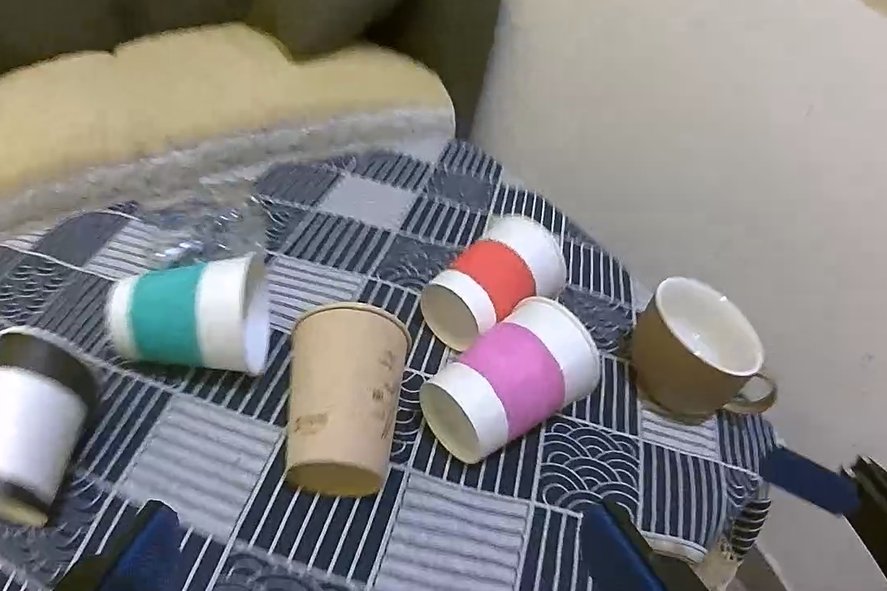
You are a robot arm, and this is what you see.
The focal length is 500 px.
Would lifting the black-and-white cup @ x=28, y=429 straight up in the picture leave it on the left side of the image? yes
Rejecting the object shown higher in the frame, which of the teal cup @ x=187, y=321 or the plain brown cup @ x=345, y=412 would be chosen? the plain brown cup
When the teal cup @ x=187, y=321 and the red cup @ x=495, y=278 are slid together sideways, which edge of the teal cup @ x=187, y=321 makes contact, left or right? right
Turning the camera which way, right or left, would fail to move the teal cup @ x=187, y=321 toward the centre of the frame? right
